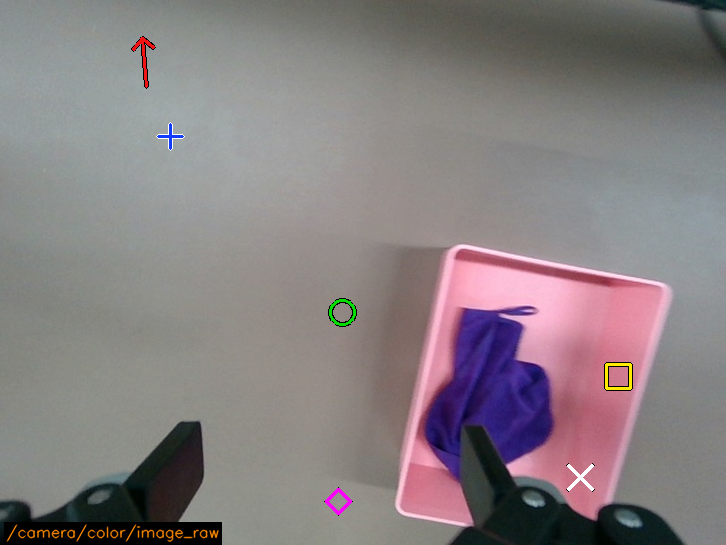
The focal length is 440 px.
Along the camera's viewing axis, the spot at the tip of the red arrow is 21.3 inches out.
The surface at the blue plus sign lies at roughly 21.8 inches from the camera.
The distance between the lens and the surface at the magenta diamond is 24.1 inches.
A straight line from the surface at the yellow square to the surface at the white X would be 5.6 inches long.
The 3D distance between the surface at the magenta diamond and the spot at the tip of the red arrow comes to 26.0 inches.
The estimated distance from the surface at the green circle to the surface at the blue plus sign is 12.3 inches.
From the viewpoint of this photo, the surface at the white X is 21.6 inches away.
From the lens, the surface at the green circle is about 22.7 inches away.
